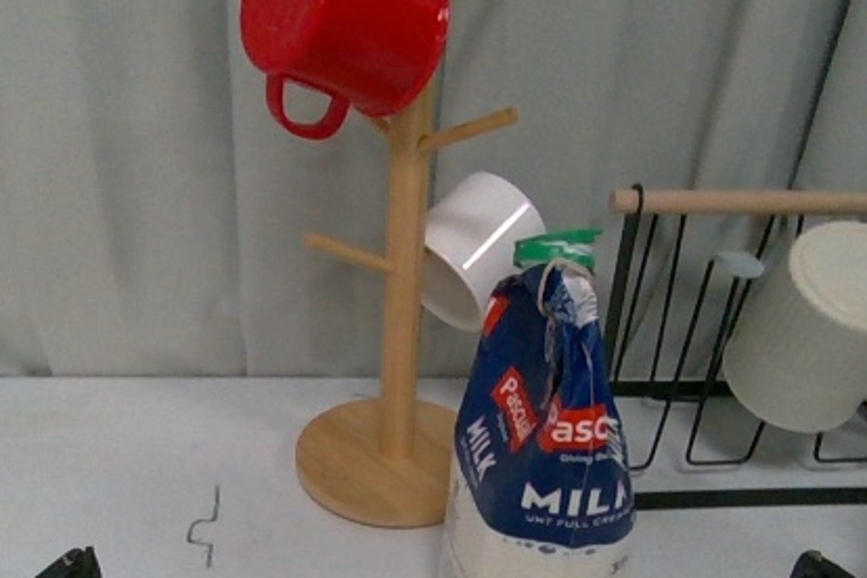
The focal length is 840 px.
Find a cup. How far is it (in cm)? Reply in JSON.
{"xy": [342, 13], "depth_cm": 34.2}
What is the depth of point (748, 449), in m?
0.53
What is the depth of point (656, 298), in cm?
56.7
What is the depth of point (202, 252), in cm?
55.5
